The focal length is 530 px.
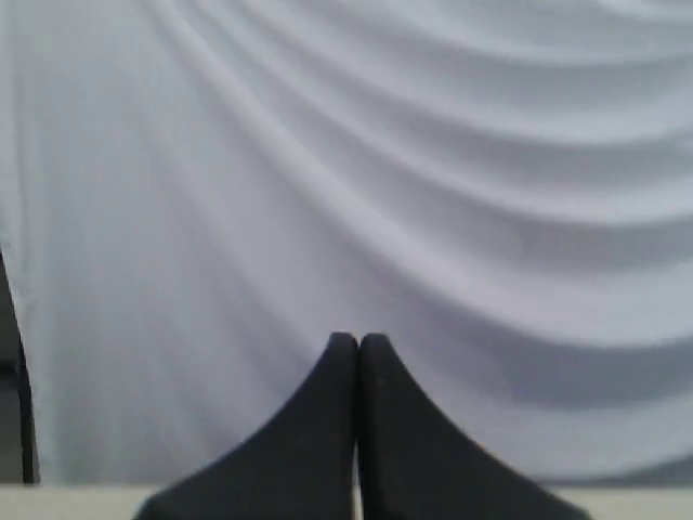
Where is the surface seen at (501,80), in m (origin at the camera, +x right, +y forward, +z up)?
(0.222, 0.762, 0.224)

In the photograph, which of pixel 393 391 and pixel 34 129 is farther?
pixel 34 129

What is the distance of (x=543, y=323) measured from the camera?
750 mm

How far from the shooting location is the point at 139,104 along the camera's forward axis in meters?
0.683

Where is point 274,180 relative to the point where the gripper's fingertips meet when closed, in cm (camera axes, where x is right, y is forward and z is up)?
(-9.7, 59.5, 11.2)

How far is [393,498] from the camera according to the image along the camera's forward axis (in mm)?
58

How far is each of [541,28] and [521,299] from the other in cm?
38.0

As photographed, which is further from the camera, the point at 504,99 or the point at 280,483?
the point at 504,99

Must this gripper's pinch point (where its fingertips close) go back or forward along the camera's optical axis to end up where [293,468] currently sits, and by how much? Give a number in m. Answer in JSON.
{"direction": "back", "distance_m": 0.055}

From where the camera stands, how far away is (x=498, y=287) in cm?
76.1

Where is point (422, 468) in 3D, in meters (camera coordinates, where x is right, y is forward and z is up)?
(0.010, 0.066, -0.028)

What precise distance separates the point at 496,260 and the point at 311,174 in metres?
0.292

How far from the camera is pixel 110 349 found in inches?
30.07

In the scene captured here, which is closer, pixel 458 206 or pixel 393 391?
pixel 393 391

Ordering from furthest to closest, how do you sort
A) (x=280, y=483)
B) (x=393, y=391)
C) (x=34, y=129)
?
(x=34, y=129), (x=393, y=391), (x=280, y=483)

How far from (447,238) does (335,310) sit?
7.41 inches

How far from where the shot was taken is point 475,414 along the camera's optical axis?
2.537ft

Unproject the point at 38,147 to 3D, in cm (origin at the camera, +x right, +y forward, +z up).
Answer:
(-39.1, 68.7, 11.6)

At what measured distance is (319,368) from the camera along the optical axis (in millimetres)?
98

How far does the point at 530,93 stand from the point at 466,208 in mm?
191

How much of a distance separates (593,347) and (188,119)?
0.634 meters

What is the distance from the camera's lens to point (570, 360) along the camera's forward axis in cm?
75.8

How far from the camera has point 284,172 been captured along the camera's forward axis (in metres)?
0.711

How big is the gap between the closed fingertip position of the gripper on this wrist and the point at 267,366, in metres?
0.659

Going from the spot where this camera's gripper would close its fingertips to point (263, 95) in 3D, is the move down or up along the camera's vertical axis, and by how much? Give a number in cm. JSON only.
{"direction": "up", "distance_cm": 22.3}

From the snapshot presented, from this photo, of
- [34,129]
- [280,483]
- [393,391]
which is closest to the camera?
[280,483]

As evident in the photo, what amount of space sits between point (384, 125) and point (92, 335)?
0.506 meters
